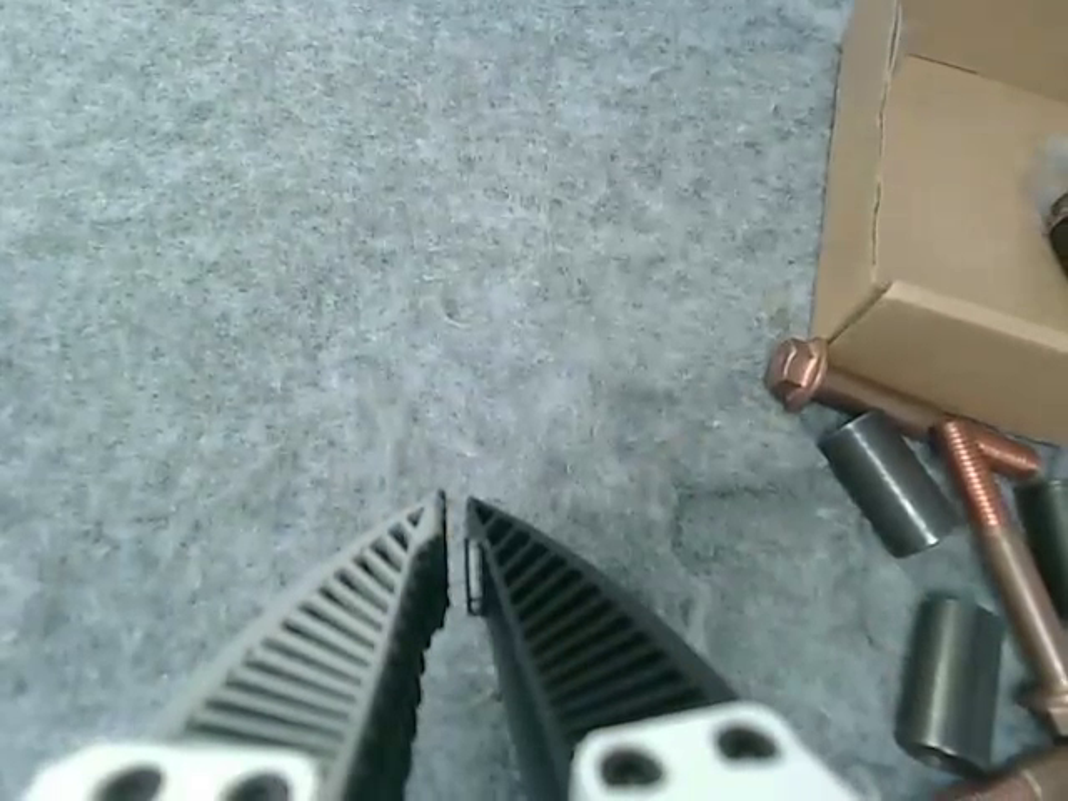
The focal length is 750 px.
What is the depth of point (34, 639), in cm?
15.3
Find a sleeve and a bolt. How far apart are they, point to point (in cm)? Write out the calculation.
Sleeve: pixel (885, 484), depth ≈ 18.4 cm
Bolt: pixel (868, 392), depth ≈ 19.8 cm
Offset in the image plane ≈ 2.3 cm
Depth offset = 19.8 - 18.4 = 1.4 cm
Distance = sqrt(offset in the image plane^2 + depth offset^2) = sqrt(2.3^2 + 1.4^2) = 2.7 cm
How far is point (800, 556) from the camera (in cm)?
18.1
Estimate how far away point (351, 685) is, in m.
0.090
